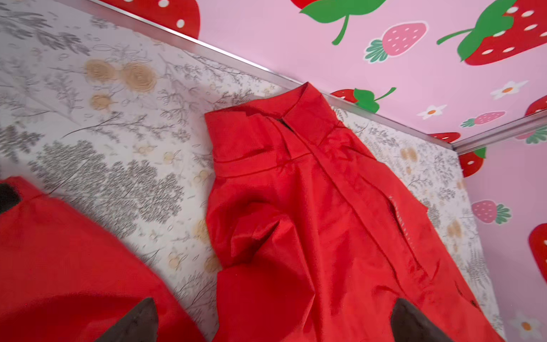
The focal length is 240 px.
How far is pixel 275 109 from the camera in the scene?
38.7 centimetres

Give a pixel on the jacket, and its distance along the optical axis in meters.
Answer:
[313,227], 0.297 meters

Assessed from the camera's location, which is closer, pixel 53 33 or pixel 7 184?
pixel 7 184

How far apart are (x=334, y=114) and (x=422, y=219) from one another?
0.239 metres

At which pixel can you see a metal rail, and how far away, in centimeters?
(203,48), 36.0 centimeters

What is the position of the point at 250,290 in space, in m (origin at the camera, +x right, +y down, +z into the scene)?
(-0.022, 0.112, 0.240)

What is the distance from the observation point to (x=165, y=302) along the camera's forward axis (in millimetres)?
246

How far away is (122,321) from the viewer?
80mm

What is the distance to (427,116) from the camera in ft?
1.976

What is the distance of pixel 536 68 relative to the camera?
46.1 centimetres

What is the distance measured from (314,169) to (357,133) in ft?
0.646

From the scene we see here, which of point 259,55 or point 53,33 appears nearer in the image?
point 53,33

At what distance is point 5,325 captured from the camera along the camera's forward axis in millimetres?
187

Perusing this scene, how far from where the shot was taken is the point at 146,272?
0.800 feet

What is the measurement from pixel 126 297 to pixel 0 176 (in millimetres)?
153

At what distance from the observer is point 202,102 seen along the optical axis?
338mm

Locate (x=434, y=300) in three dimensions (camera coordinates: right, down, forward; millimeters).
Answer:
(274, 206, 399)

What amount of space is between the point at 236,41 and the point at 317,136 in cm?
19.5

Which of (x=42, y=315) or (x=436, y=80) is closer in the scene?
(x=42, y=315)

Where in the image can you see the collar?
(286, 122)
